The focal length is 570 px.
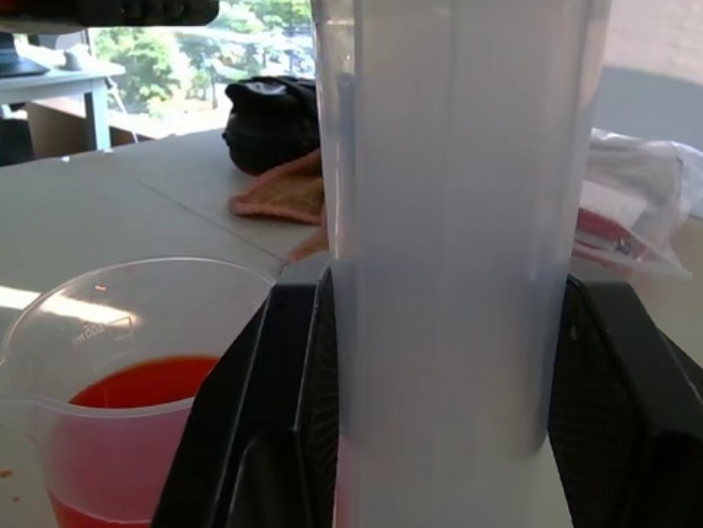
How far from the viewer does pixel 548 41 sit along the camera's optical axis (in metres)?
0.065

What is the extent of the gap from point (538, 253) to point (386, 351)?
25 millimetres

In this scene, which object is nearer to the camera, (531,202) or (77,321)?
(531,202)

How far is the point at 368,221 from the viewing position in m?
0.076

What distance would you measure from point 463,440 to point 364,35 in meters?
0.058

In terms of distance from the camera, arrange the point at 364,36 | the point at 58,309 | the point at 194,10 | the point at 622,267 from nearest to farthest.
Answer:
1. the point at 364,36
2. the point at 194,10
3. the point at 58,309
4. the point at 622,267

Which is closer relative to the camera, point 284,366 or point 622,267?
point 284,366

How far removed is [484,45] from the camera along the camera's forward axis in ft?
0.212

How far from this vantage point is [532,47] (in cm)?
6.5

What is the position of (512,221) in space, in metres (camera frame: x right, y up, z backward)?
(0.020, 0.005, -0.072)

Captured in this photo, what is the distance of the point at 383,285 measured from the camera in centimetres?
7.9

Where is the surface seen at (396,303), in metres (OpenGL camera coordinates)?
(0.006, -0.005, -0.079)

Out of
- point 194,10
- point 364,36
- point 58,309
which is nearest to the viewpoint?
point 364,36

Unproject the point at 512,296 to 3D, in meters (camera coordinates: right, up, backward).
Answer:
(0.021, -0.004, -0.076)

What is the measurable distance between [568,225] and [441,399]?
0.030m

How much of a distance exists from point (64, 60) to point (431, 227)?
49.59 inches

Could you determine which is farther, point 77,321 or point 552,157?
point 77,321

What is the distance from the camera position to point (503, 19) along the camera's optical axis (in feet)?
0.208

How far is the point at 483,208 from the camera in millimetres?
72

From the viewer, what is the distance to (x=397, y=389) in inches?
3.30

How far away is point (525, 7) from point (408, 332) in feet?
0.143

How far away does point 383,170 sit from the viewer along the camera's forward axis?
0.073 m
